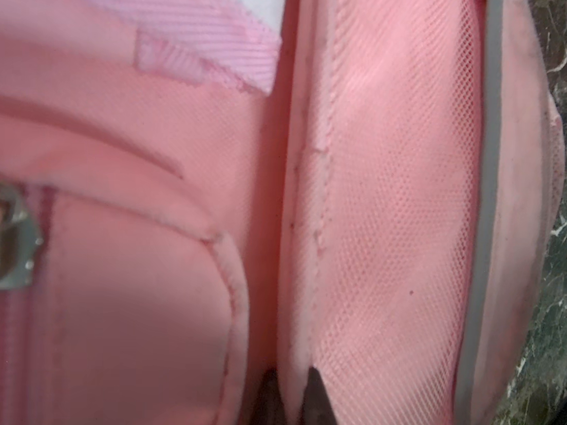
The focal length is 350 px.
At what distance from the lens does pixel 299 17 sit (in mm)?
75

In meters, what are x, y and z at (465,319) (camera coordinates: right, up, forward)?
(0.068, -0.037, 0.130)

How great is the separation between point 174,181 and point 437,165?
84mm

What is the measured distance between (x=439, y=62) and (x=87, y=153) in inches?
4.02

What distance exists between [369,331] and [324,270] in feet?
0.090

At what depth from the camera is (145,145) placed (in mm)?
66

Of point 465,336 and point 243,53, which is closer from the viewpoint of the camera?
point 243,53

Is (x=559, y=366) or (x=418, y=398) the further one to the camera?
(x=559, y=366)

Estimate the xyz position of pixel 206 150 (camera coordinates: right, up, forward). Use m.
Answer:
(-0.016, 0.012, 0.073)

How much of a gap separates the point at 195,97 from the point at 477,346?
129 mm

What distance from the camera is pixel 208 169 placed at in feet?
0.243

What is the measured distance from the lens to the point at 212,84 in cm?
7.0

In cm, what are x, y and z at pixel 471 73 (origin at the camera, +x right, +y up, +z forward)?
(6.6, 4.6, 11.7)

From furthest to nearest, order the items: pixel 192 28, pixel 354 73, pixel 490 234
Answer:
pixel 490 234, pixel 354 73, pixel 192 28

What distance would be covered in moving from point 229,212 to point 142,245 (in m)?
0.019

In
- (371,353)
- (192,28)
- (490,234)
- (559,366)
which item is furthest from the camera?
(559,366)

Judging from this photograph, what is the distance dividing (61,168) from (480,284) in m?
0.134

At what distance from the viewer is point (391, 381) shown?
0.111 metres

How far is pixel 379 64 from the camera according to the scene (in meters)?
0.089

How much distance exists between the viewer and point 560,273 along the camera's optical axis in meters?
0.394

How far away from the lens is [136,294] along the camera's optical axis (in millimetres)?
71

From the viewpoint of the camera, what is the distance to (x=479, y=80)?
12.1 centimetres

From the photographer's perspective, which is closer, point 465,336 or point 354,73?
point 354,73
